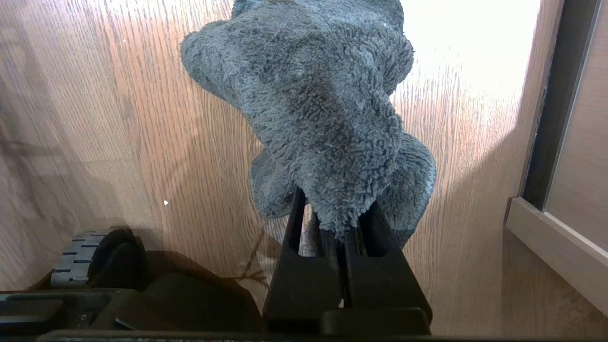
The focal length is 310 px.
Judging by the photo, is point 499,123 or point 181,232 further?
point 181,232

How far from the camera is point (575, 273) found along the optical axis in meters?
0.362

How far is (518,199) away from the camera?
0.459 m

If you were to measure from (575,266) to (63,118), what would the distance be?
2.360 feet

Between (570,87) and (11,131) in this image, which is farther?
(11,131)

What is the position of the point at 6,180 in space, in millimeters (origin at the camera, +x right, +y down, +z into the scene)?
(-491, 7, 491)

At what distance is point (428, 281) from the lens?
545mm

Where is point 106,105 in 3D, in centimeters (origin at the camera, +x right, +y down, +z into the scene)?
(-29.3, -10.3, 44.0)

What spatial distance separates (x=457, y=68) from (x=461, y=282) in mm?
371

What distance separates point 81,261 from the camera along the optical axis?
0.418 metres

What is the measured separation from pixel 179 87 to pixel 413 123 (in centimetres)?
33.7

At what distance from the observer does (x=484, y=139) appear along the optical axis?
0.437 meters

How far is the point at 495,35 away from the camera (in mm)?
385

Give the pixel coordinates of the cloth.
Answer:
(322,109)

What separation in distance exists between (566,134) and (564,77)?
0.071 m

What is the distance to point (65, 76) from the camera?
42.4 centimetres

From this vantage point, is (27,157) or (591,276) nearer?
(591,276)

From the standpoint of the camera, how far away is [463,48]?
15.45 inches
